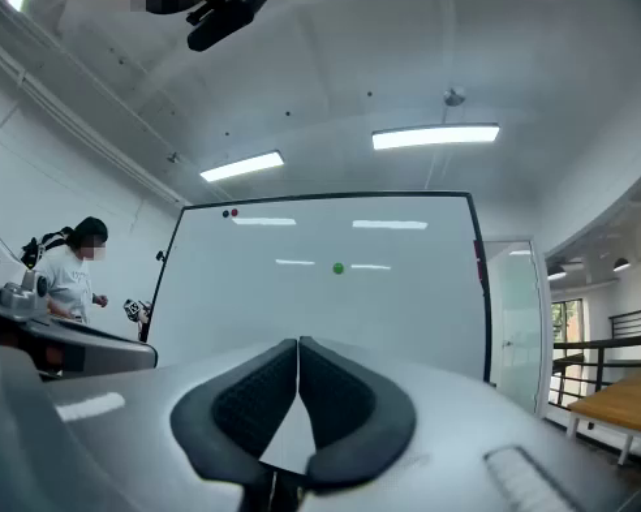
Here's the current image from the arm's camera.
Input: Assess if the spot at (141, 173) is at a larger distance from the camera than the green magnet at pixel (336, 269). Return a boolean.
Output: True
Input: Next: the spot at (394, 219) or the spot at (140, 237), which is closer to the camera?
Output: spot at (394, 219)
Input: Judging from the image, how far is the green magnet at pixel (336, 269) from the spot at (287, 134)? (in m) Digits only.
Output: 2.4
